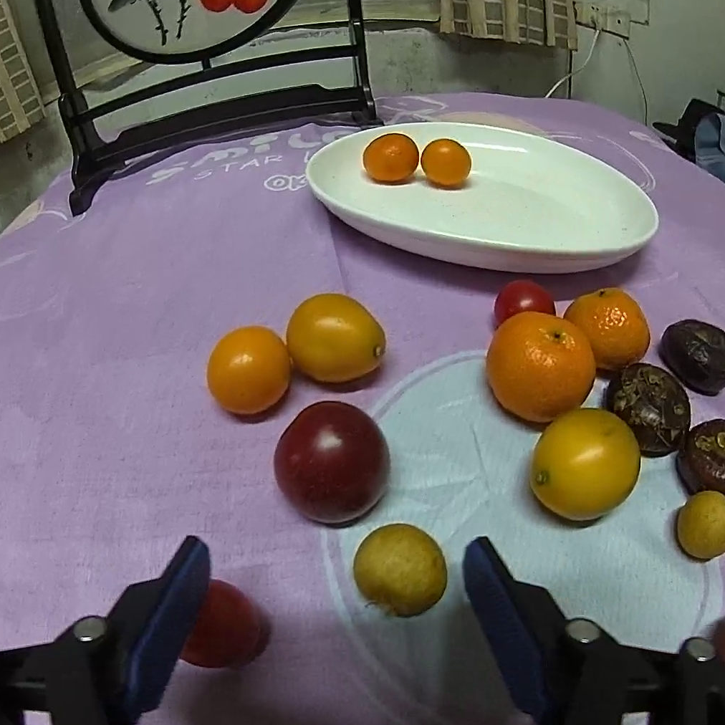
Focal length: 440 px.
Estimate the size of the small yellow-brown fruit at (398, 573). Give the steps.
Physical size ≈ 2.6 cm
Endpoints: (379, 607), (424, 531)
Size in pixels = √((424 - 379)² + (607 - 531)²) = 88 px
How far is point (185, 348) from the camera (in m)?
0.212
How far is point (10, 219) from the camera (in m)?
0.919
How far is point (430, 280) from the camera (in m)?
0.226
